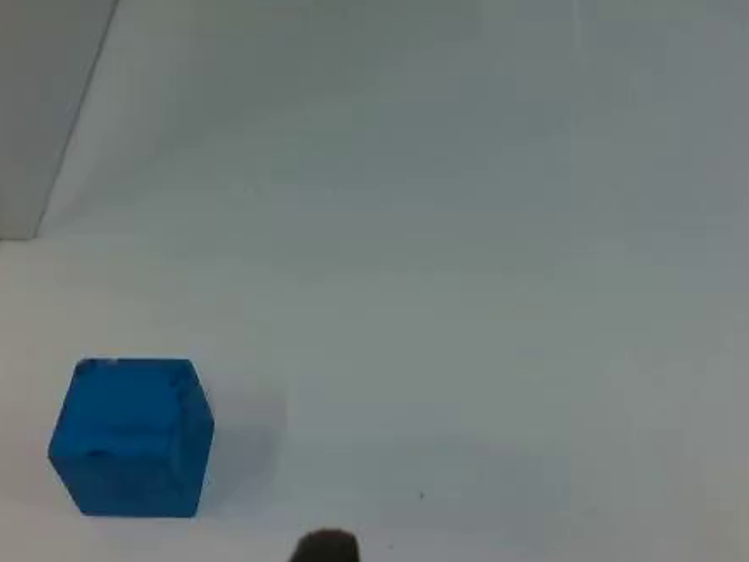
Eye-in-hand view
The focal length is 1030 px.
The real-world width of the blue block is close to 3 inches.
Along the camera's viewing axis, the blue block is 17 inches out.
